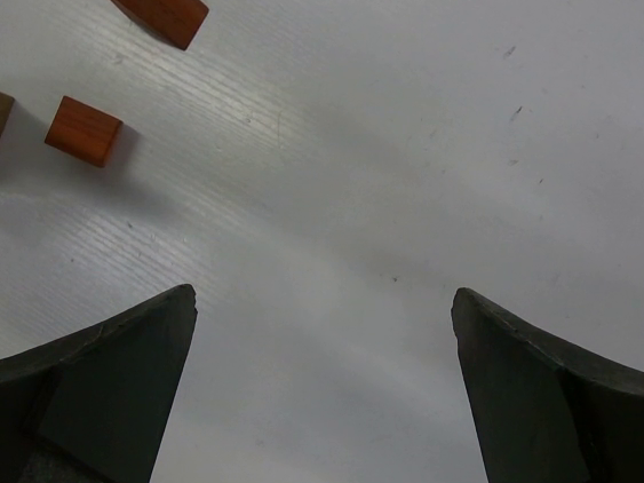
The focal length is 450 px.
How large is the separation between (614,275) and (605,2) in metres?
0.162

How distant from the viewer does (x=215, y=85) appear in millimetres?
271

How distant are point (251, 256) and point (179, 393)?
0.095m

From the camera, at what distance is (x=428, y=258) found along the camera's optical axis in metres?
0.267

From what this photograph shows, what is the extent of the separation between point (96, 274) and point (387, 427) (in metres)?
0.200

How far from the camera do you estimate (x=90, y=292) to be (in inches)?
10.94

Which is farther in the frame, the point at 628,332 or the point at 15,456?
the point at 628,332

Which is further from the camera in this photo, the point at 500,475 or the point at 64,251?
the point at 64,251

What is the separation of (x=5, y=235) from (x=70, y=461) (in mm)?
248

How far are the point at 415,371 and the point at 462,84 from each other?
174mm

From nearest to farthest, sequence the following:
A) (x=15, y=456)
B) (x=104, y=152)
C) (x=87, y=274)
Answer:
(x=15, y=456) → (x=104, y=152) → (x=87, y=274)

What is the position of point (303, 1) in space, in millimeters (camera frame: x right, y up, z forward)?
(-11, 143, 267)

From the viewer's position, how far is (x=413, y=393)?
27.0 centimetres

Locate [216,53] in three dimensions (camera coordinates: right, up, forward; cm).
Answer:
(-6.3, 11.3, 27.0)

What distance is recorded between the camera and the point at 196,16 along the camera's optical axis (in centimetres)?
26.6

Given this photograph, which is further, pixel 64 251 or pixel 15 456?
pixel 64 251

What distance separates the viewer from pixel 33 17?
27.5 centimetres

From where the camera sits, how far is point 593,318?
26.3cm

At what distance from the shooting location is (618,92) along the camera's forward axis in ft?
0.849

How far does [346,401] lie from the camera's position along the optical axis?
27.2 centimetres

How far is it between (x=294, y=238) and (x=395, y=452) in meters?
0.144

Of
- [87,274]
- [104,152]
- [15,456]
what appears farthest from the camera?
[87,274]

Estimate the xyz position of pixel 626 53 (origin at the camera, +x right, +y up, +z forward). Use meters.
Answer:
(0.181, 0.112, 0.258)
